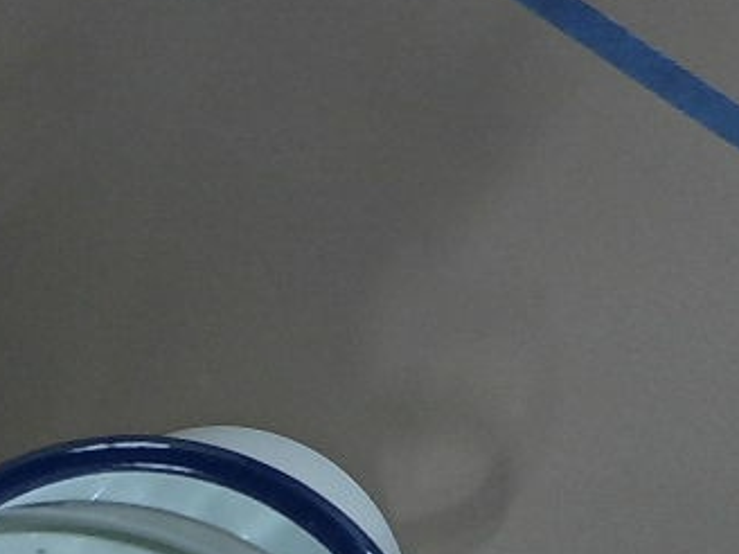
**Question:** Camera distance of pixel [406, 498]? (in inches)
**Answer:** 10.7 inches

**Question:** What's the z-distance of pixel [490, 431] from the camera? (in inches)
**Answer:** 10.7 inches

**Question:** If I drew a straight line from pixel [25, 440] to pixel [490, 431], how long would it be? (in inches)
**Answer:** 4.8 inches

